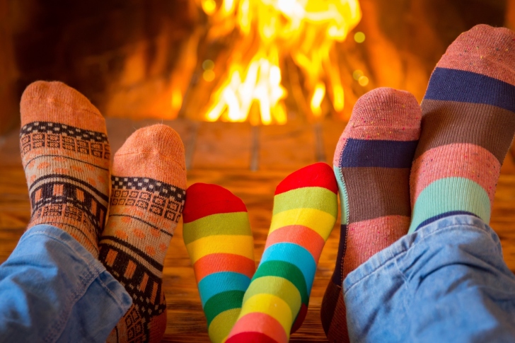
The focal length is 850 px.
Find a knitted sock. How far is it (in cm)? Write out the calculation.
Pixel: (65, 160)
Endpoints: (48, 83), (93, 255)
Apparent size = √((93 - 48)² + (255 - 83)²) = 178 px
Actual size ≈ 20.0 cm
Depth = focal length × actual size / apparent size = 850 × 20.0 / 178 = 95.5 cm
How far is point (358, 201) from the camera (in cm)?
87.8
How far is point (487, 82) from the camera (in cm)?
91.7
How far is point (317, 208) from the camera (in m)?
0.909
